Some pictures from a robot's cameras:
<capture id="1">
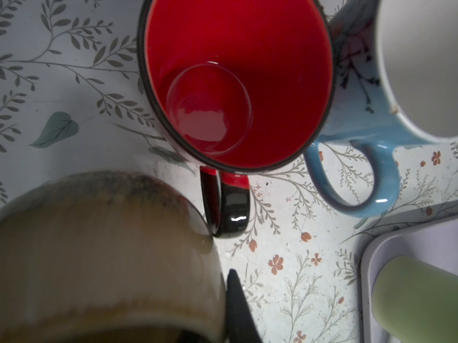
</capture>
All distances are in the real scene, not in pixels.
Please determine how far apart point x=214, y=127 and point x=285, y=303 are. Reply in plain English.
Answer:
Point x=214, y=127 and point x=285, y=303 sit about 17.1 centimetres from each other.
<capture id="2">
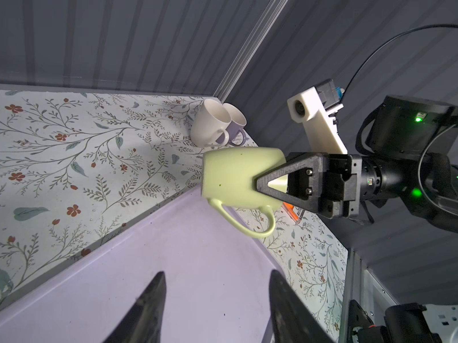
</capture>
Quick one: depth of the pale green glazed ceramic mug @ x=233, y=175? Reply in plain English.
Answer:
Along the camera's viewing axis, the pale green glazed ceramic mug @ x=233, y=175 is 23.4 centimetres out.
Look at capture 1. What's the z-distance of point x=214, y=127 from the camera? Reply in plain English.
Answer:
Looking through the camera, point x=214, y=127 is about 15.3 centimetres away.
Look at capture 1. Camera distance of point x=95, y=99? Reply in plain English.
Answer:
The z-distance from the camera to point x=95, y=99 is 13.7 centimetres.
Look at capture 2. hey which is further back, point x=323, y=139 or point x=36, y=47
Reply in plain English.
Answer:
Depth comparison of point x=323, y=139 and point x=36, y=47: the farther is point x=36, y=47.
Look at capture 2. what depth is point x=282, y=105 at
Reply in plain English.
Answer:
The distance from the camera to point x=282, y=105 is 70.4 centimetres.
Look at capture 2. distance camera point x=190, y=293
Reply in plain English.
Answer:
The camera sees point x=190, y=293 at a depth of 28.9 centimetres.
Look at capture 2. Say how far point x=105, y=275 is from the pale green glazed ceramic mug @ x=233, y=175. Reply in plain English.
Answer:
Straight-line distance, point x=105, y=275 to the pale green glazed ceramic mug @ x=233, y=175: 20.4 centimetres.
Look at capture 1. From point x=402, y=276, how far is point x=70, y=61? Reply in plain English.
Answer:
A straight line from point x=402, y=276 to point x=70, y=61 would be 34.9 centimetres long.
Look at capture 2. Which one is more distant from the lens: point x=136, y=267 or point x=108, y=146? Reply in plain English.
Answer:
Out of point x=136, y=267 and point x=108, y=146, the one further from the camera is point x=108, y=146.
